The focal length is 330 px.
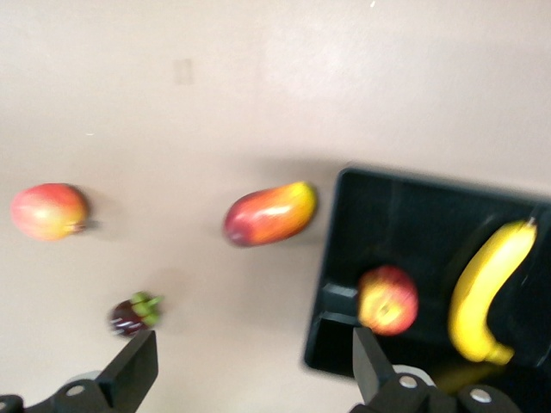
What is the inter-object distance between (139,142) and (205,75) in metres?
0.127

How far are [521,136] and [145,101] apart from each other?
17.43 inches

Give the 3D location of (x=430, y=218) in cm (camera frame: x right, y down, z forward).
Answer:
(18.4, 1.0, 40.3)

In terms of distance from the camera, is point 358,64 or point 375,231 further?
point 375,231

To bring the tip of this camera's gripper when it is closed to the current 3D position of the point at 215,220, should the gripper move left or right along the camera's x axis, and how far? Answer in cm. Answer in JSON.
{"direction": "left", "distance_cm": 7.5}

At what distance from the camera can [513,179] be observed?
37.4 centimetres

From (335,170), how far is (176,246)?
25.0 cm

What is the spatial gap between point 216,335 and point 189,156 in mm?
278

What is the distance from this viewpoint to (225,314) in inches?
19.75

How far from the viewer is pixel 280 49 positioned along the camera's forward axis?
1.236 ft

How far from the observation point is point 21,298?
0.572 metres

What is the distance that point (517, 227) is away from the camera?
0.367 meters

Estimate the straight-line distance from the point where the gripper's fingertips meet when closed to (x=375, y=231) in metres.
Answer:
0.291

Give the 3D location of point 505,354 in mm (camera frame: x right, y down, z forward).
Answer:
(298, 190, 433)

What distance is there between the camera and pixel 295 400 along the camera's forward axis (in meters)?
0.530

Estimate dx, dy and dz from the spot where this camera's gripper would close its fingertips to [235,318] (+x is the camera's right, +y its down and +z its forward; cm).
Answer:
(-5.4, 10.1, 33.6)

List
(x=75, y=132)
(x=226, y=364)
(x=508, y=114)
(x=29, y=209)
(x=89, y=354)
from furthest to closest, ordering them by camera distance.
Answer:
(x=89, y=354), (x=226, y=364), (x=75, y=132), (x=29, y=209), (x=508, y=114)

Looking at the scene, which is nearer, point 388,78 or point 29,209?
point 388,78

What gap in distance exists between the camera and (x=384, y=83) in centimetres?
36.8

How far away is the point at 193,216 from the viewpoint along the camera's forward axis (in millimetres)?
460

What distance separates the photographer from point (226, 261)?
0.472 m

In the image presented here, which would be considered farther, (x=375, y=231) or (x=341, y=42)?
(x=375, y=231)

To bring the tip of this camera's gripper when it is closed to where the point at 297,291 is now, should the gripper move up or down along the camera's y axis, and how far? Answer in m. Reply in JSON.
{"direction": "down", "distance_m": 0.051}

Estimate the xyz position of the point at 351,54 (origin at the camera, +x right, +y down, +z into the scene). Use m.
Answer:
(0.081, -0.171, 0.365)

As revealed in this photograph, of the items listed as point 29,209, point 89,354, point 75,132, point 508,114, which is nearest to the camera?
point 508,114

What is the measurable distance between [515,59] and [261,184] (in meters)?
0.305

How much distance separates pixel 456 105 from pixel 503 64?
0.185 feet
